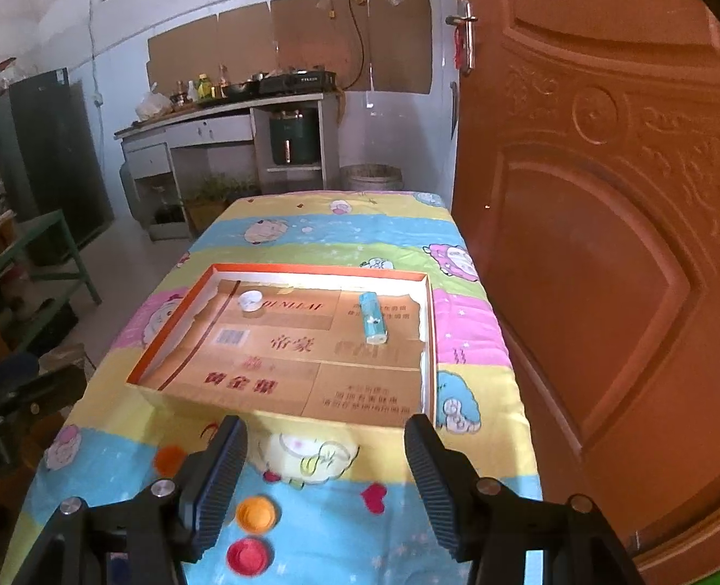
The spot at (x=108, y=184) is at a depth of 2.1 meters.
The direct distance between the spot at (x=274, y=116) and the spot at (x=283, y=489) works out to 1.7 meters.
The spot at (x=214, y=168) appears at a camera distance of 1.8 meters.
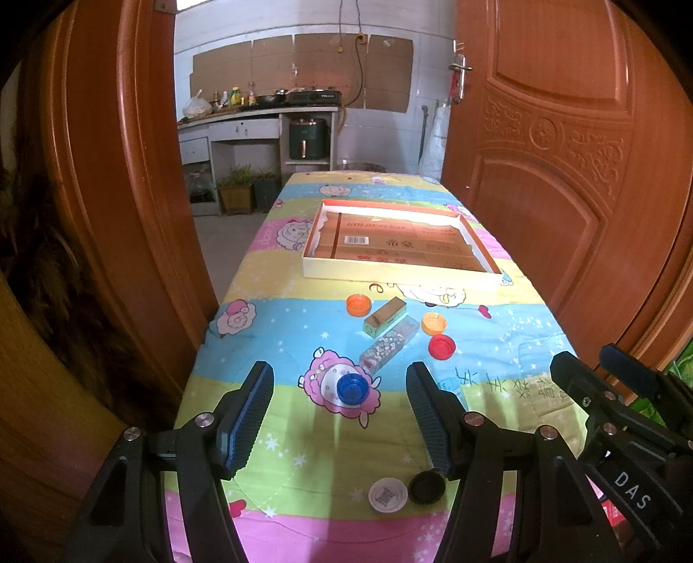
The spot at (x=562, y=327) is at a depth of 0.5 meters.
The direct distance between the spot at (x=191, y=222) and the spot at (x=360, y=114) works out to 2.0 meters.
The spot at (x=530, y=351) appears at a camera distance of 0.3 meters.
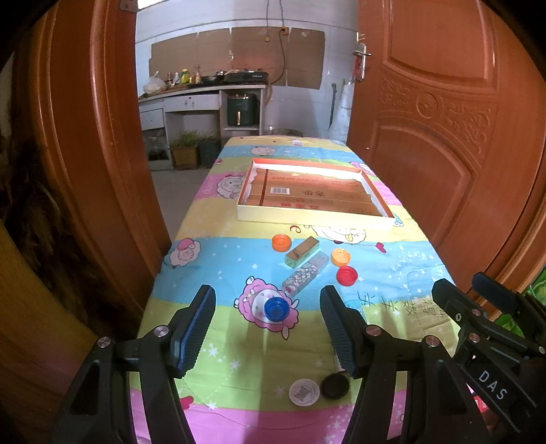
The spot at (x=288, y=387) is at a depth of 0.2 meters.
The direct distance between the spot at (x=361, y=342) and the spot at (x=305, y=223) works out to 0.3 meters.
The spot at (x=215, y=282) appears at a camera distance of 0.3 meters.
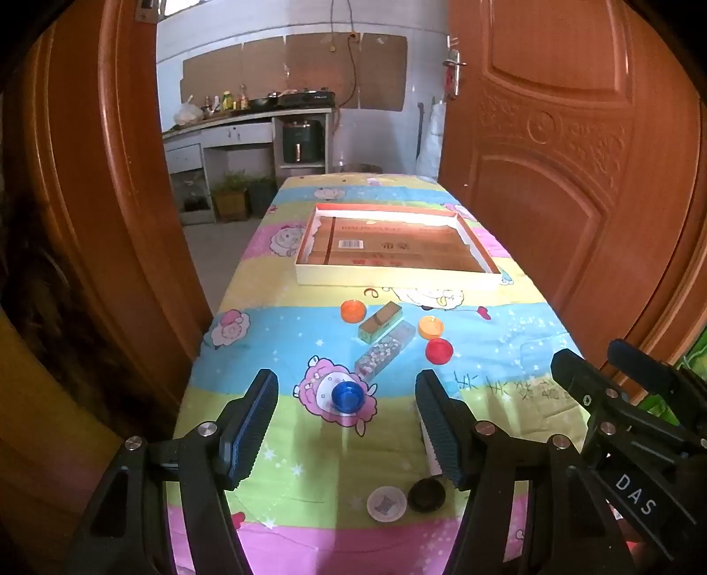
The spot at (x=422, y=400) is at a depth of 0.1 meters.
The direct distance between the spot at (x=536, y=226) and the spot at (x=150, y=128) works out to 0.8 meters.
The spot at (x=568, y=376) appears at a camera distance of 0.1 meters.
